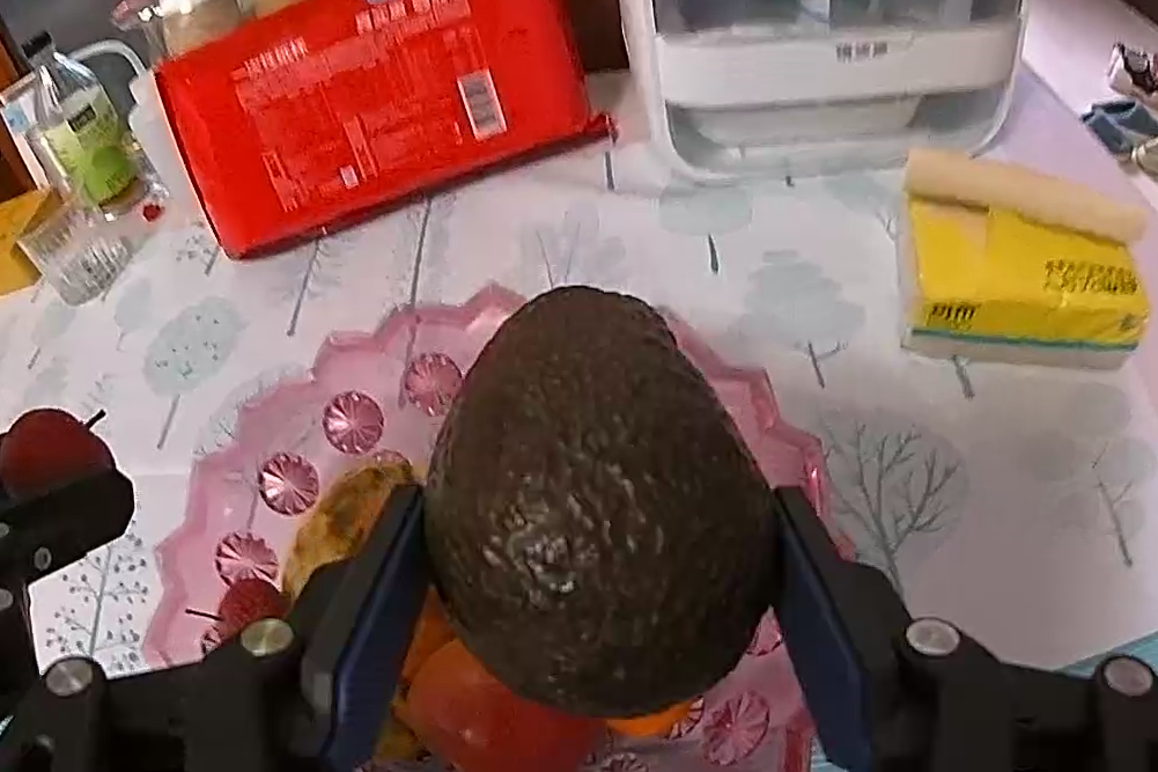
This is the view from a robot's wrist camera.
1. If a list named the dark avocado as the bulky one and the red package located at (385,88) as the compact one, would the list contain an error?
yes
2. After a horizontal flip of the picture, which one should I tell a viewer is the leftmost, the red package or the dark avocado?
the dark avocado
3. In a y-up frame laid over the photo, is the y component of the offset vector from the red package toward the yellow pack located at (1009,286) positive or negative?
negative
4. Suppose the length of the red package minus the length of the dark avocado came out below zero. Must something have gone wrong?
yes
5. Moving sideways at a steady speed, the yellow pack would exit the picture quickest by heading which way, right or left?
right
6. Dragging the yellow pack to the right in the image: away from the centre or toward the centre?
away from the centre
